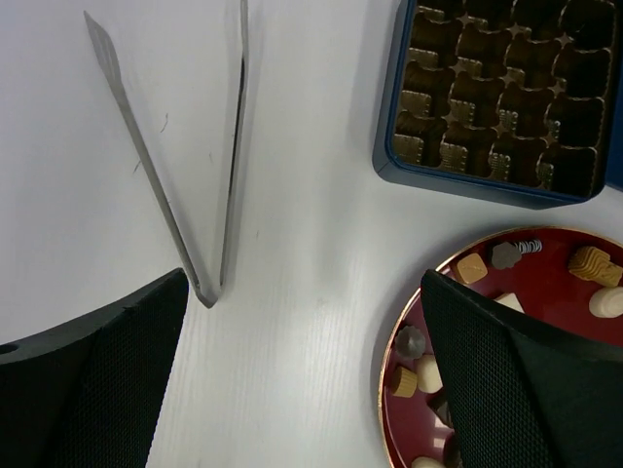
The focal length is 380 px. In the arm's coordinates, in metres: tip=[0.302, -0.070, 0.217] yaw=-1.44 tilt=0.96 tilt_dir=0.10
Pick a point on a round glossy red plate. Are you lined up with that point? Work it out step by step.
Round glossy red plate: at (552, 296)
Where the gripper would land if it went straight down: (297, 275)
Error right in the picture ≈ 0.240 m
Error up in the picture ≈ -0.022 m
Picture right, in the arm's axes = (cos(yaw), sin(yaw)) = (cos(-1.44), sin(-1.44)) = (0.130, -0.991)
Picture up, in the arm's axes = (-sin(yaw), cos(yaw)) = (0.991, 0.130)
Move = error right × picture right + error up × picture up = 0.240 × (0.130, -0.991) + (-0.022) × (0.991, 0.130) = (0.009, -0.241) m
Goal = tip + move = (0.302, -0.070) + (0.009, -0.241) = (0.311, -0.311) m
Distance to move = √(0.009² + (-0.241)²) = 0.241 m
Lined up (within 0.02 m)? 0.241 ≥ 0.02, so no
